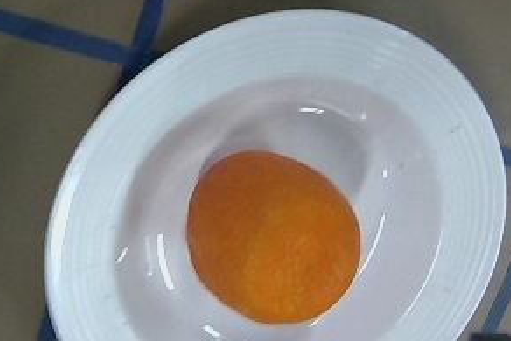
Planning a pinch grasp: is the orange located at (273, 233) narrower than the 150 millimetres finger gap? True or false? true
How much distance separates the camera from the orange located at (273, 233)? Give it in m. I'd estimate 0.328 metres.
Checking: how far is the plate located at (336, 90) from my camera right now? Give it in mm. Maybe 368 millimetres.
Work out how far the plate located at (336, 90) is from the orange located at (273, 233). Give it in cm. I get 7.8 centimetres.
